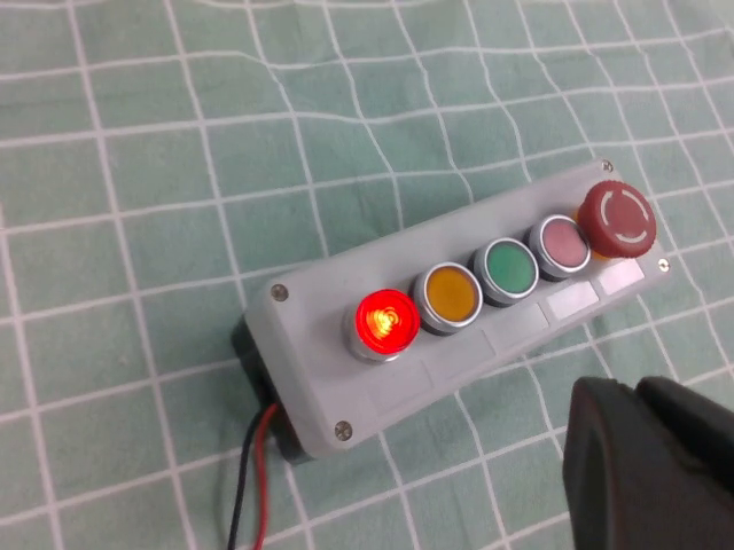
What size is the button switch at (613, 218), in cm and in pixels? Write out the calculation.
Physical size ≈ 3.6 cm
Opposite edges: (578, 218), (654, 218)
Size in the image = 654 - 578 = 76 px
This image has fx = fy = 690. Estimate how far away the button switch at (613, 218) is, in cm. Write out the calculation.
Distance = focal length · physical size / size in the image = 690 · 3.6 / 76 = 32.7 cm
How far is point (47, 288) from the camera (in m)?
0.30
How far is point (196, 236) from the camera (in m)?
0.33
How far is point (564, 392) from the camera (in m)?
0.37
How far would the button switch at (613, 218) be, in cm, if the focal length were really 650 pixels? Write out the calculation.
Distance = focal length · physical size / size in the image = 650 · 3.6 / 76 = 30.8 cm
